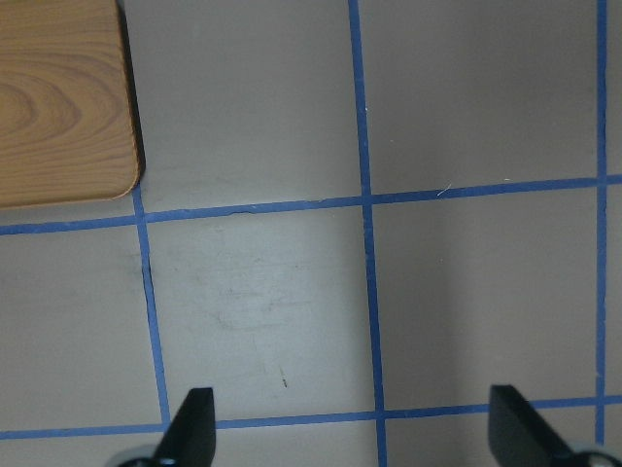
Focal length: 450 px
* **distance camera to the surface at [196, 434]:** 124 mm
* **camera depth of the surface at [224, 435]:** 509 mm
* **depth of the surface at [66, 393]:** 508 mm
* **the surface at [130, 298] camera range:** 491 mm
